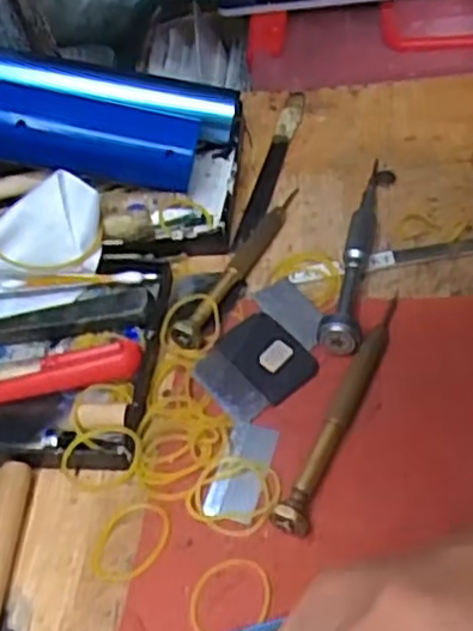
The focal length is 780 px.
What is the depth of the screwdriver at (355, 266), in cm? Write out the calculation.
Edge pixels: (374, 163), (345, 355)
Physical span across the line of sight ~ 8.8 cm
Apparent span = sqrt((374 - 345)**2 + (355 - 163)**2) = 194 px
Distance = focal length * physical span / apparent span = 780 * 8.8 / 194 = 35.4 cm
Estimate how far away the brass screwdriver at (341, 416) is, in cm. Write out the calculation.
Edge pixels: (397, 304), (283, 531)
Physical span across the line of sight ~ 9.7 cm
Apparent span = sqrt((397 - 283)**2 + (531 - 304)**2) = 254 px
Distance = focal length * physical span / apparent span = 780 * 9.7 / 254 = 29.8 cm
